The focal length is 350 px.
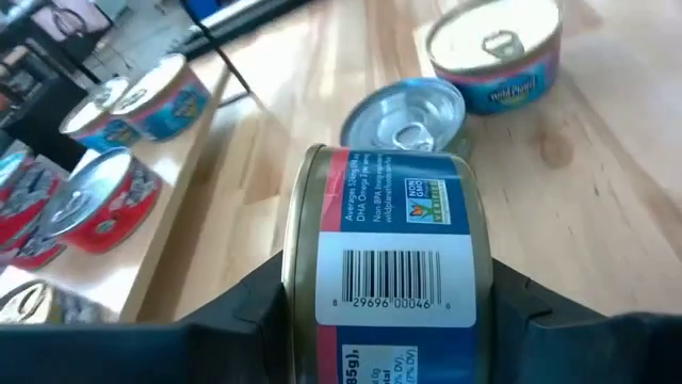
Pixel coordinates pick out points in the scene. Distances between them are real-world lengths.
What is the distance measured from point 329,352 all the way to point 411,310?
2.0 cm

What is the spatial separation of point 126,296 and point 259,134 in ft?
0.638

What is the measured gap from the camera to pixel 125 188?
0.255m

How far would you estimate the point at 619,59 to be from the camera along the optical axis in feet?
0.730

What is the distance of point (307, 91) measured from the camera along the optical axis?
14.61 inches

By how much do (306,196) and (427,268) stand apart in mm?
34

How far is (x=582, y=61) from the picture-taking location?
23.4 cm

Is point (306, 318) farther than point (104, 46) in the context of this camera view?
No

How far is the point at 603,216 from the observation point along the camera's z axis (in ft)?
0.560

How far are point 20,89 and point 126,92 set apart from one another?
3822 mm

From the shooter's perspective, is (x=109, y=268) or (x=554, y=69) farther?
(x=109, y=268)

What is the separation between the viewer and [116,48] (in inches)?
176.86

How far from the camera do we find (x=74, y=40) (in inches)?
145.80

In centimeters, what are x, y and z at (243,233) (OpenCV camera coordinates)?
(-8.0, 3.0, 27.9)

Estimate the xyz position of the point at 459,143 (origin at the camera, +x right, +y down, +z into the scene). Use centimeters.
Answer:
(7.1, -3.2, 21.0)

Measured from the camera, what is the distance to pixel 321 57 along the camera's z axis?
404 millimetres

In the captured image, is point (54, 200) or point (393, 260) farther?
point (54, 200)
